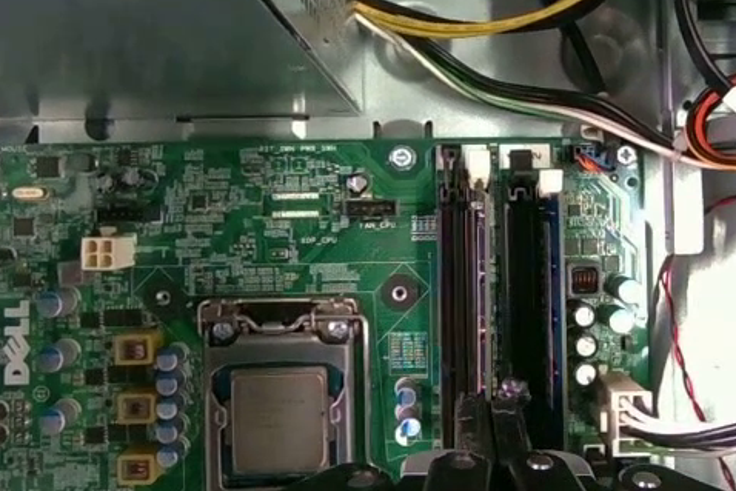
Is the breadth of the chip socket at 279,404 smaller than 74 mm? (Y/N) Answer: Y
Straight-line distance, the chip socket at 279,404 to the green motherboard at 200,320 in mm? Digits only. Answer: 36
